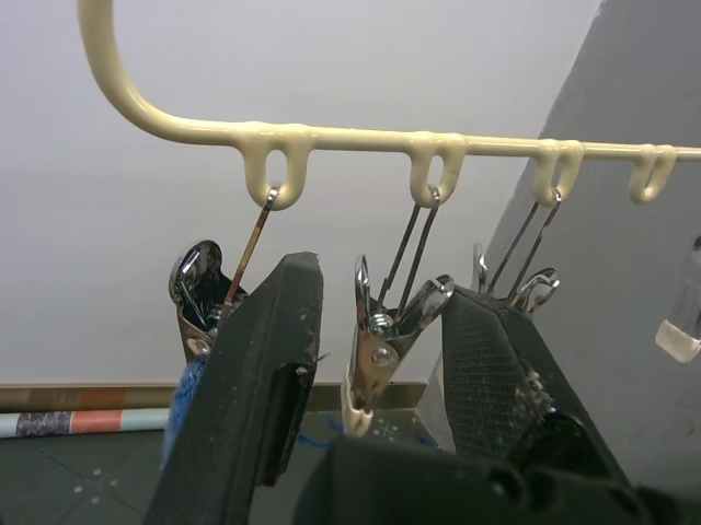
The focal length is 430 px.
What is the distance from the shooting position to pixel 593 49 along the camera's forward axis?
793 millimetres

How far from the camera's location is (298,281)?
8.2cm

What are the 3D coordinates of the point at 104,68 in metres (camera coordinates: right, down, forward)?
(-0.061, -0.048, 0.105)

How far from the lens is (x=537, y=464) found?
6.3 centimetres

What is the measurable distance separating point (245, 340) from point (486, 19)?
2.802ft

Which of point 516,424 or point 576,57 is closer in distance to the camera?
point 516,424

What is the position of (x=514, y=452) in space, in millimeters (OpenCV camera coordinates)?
(25, 29, 65)

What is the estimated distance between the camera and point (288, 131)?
120mm

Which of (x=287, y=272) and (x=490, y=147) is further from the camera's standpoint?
(x=490, y=147)

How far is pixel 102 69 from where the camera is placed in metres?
0.105

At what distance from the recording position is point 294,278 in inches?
3.27

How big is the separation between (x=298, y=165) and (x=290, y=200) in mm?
12

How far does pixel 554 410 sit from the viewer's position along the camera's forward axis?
61 mm

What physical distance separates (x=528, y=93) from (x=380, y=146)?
0.839 m

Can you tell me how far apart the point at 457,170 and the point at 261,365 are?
4.59 inches

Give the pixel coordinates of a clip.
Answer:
(372, 362)

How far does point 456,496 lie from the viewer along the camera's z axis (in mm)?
42

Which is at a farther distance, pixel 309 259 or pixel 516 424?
pixel 309 259
